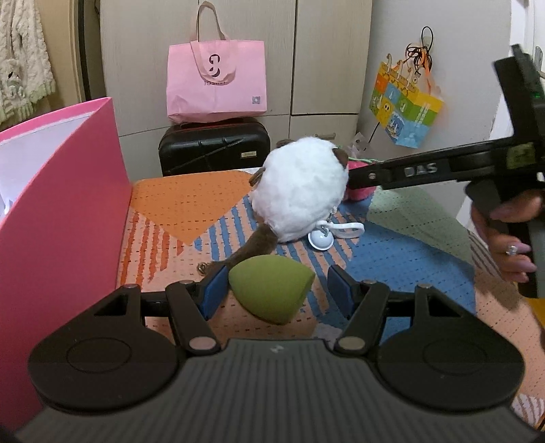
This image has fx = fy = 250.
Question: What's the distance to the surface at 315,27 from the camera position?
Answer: approx. 0.777 m

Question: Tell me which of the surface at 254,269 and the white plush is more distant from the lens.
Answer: the white plush

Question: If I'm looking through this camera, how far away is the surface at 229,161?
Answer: approx. 0.764 m

